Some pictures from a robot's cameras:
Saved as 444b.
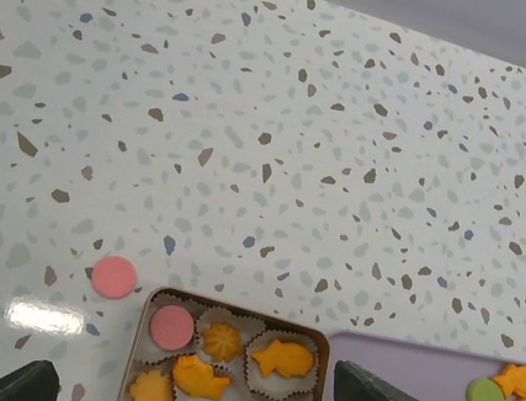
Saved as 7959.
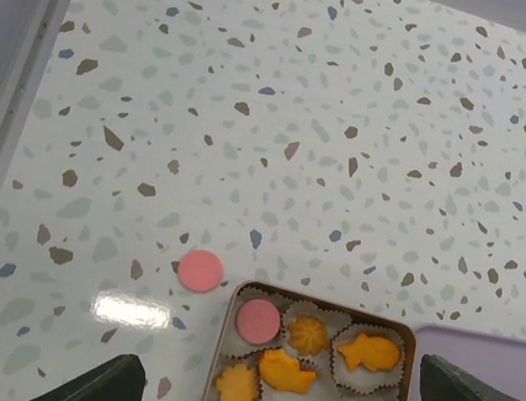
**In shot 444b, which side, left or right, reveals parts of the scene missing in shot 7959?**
Right.

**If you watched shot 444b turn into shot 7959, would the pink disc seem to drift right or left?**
Right.

